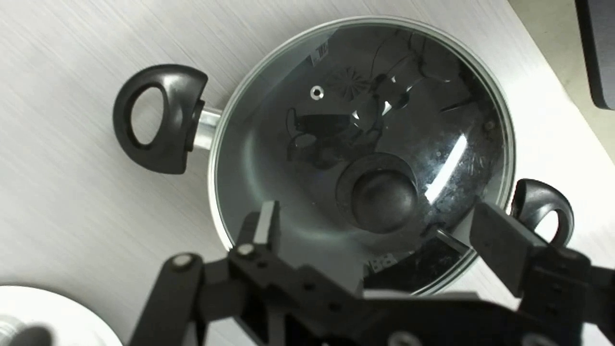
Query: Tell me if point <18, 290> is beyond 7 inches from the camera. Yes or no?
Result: yes
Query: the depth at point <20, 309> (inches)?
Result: It's 15 inches away.
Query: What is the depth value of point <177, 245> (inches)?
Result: Estimated at 16 inches.
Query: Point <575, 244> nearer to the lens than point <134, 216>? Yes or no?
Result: no
